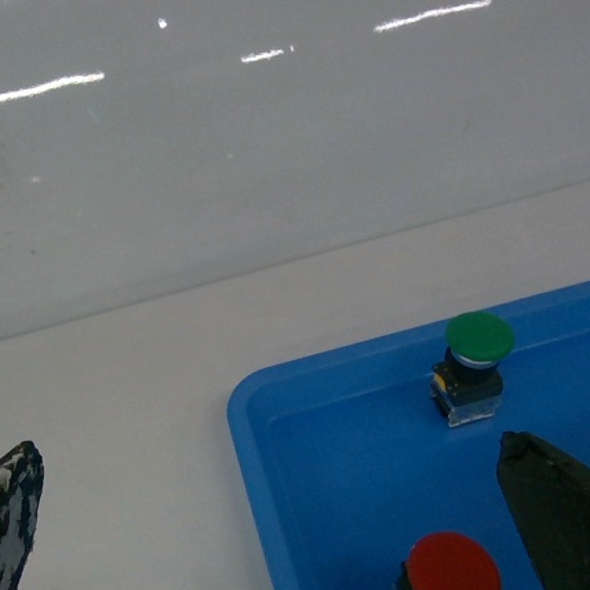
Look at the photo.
Q1. Which direction, left or right, in the camera's frame, would you tell someone to slide the green button @ (479,337) so it sits level with the gripper side to side?
A1. Left.

Q2. Which side of the photo is the red button @ (451,571) on, right or left?
A2. Right.

Q3. From the camera's view, does the green button @ (479,337) add to the count of things on the gripper's right side?
A3. Yes.

